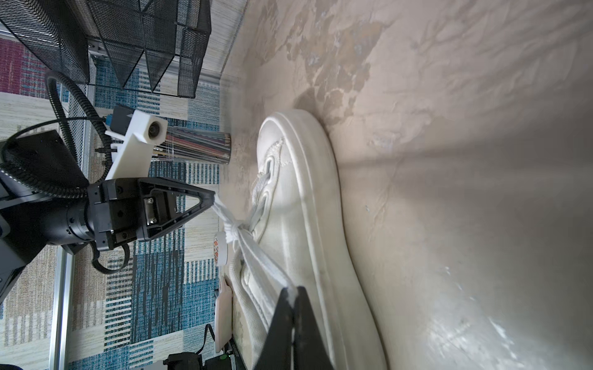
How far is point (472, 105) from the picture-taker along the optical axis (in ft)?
0.340

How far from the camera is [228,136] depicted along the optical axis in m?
0.566

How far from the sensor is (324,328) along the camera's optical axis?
0.459ft

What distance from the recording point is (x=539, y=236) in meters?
0.084

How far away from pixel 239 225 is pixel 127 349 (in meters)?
0.758

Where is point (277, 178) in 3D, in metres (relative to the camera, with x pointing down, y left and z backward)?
(-0.003, 0.016, -0.204)

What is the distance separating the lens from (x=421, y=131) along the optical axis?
0.411ft

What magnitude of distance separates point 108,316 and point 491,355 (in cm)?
87.8

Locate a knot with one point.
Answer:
[232,230]

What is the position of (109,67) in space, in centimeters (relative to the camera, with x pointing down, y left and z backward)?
(-33.6, 57.2, -64.8)

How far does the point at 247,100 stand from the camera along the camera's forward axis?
434 millimetres

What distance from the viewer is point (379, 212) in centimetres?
15.1

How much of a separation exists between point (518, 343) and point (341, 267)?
3.66 inches

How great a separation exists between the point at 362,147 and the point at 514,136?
85 mm

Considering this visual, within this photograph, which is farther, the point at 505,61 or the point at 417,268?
the point at 417,268

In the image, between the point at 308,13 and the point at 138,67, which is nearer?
the point at 308,13

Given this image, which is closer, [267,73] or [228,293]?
[267,73]

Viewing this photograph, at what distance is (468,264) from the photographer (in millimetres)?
105
